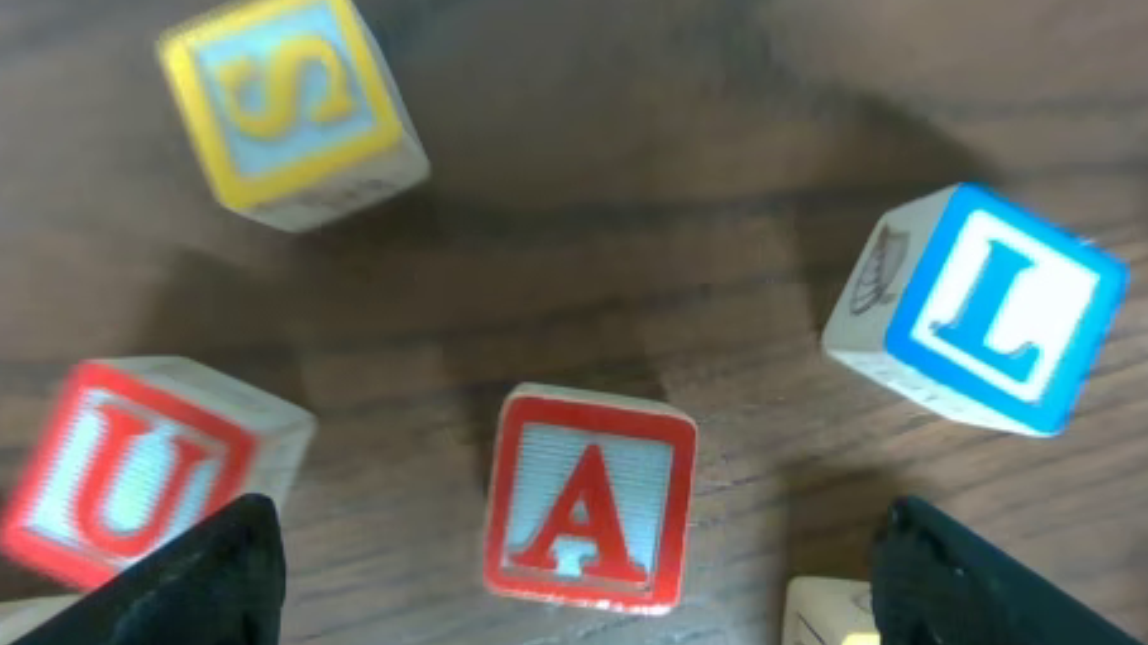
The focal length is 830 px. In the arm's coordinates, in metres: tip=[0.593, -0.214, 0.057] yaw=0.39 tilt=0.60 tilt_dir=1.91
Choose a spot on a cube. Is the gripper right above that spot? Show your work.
Cube: at (595, 451)
Spot straight below the gripper: (557, 509)
Gap right in the image ≈ 0.006 m
Gap up in the image ≈ 0.008 m
Image right, in the arm's axes = (cos(yaw), sin(yaw)) = (cos(0.39), sin(0.39)) = (0.925, 0.380)
Image up, in the arm's axes = (-sin(yaw), cos(yaw)) = (-0.380, 0.925)
Move = gap right · image right + gap up · image up = 0.006 · (0.925, 0.380) + 0.008 · (-0.380, 0.925) = (0.003, 0.010) m
Goal = tip + move = (0.593, -0.214) + (0.003, 0.010) = (0.596, -0.204) m
Distance to move = √(0.003² + 0.010²) = 0.010 m
Lined up (within 0.02 m)? 0.010 < 0.02, so yes
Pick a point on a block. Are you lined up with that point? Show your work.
Block: at (982, 294)
Spot straight below the gripper: (557, 509)
Gap right in the image ≈ 0.065 m
Gap up in the image ≈ 0.032 m
Image right, in the arm's axes = (cos(yaw), sin(yaw)) = (cos(0.39), sin(0.39)) = (0.925, 0.380)
Image up, in the arm's axes = (-sin(yaw), cos(yaw)) = (-0.380, 0.925)
Move = gap right · image right + gap up · image up = 0.065 · (0.925, 0.380) + 0.032 · (-0.380, 0.925) = (0.048, 0.054) m
Goal = tip + move = (0.593, -0.214) + (0.048, 0.054) = (0.641, -0.160) m
Distance to move = √(0.048² + 0.054²) = 0.072 m
Lined up (within 0.02 m)? 0.072 ≥ 0.02, so no
